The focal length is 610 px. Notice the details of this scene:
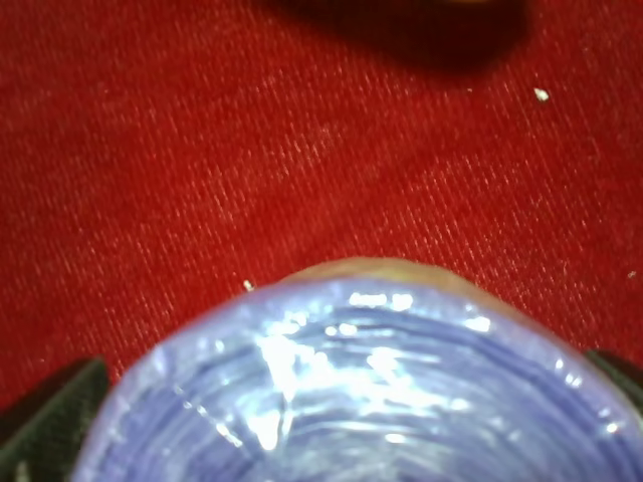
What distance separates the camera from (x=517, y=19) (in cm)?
18.1

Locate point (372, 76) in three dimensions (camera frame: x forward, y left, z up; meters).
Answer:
(0.180, -0.014, 0.049)

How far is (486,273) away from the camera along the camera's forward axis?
0.177m

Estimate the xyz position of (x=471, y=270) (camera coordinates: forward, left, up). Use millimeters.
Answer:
(177, -43, -8)

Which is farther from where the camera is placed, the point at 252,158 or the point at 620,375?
the point at 252,158

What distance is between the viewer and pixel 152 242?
0.178 metres

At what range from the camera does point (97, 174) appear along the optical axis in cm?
17.8

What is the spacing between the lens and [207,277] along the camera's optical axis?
0.177 meters

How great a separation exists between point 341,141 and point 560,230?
68 millimetres

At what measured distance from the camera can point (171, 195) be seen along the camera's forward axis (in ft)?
0.585

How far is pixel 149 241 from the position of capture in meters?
0.178

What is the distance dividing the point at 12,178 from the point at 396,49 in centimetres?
11.8

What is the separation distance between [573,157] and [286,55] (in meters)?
0.088

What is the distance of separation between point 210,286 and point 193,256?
10 millimetres

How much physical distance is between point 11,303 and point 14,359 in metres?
0.016

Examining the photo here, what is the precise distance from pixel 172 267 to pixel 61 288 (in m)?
0.032

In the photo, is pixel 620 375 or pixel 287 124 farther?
pixel 287 124

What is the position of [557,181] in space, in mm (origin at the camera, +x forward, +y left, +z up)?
(178, -68, 18)

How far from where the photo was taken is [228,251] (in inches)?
6.99

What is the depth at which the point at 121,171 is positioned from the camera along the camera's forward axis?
178 millimetres

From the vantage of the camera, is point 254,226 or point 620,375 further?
point 254,226
